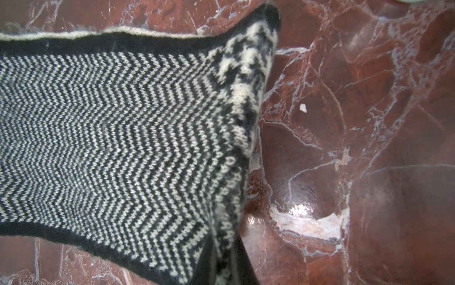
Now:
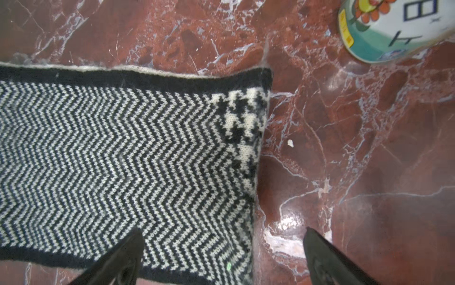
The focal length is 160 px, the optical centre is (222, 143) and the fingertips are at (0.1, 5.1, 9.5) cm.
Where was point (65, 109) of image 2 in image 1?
[58, 81]
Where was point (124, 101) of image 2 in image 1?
[115, 66]
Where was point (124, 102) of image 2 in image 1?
[115, 67]
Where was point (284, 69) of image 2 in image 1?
[298, 20]
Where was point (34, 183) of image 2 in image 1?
[33, 159]
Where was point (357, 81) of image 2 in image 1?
[390, 27]
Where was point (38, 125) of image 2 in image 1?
[34, 100]
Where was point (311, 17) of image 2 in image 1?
out of view
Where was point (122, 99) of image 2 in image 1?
[114, 65]
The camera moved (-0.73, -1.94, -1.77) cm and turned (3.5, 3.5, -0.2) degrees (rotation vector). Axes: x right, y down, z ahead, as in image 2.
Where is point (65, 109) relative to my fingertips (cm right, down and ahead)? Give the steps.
Match in image 1: (58, 81)
Lens distortion: small
With the camera's turn undone = (58, 81) rotated by (-3.5, -3.5, 0.2) degrees = (41, 88)
Parallax in x = 41 − 65 = -24 px
Pixels from centre = 41 − 222 = -181 px
Depth = (focal length × move right − pixels from centre × move ahead) ÷ parallax = (160 × (-0.73) − (-181) × (-1.77)) ÷ (-24) = (-116.8 − 320.37) ÷ (-24) = -437.17 ÷ (-24) = 18.2 cm
Right of the camera ≈ -18.0 cm
Down from the camera ≈ -3.7 cm
From the fingertips = (right, down, depth) − fingertips = (-18.0, -3.7, 18.2) − (0.1, 5.1, 9.5) = (-18.1, -8.8, 8.7) cm
Between the fingers? no
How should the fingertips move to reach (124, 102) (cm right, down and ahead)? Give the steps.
Match in image 1: (115, 67)
Lens distortion: small, but non-square pixels can throw off triangulation
Depth by eye ≈ 17.9 cm
Right of the camera ≈ -11.0 cm
Down from the camera ≈ -4.4 cm
From the fingertips = (right, down, depth) − fingertips = (-11.0, -4.4, 17.9) − (0.1, 5.1, 9.5) = (-11.1, -9.5, 8.4) cm
Between the fingers? no
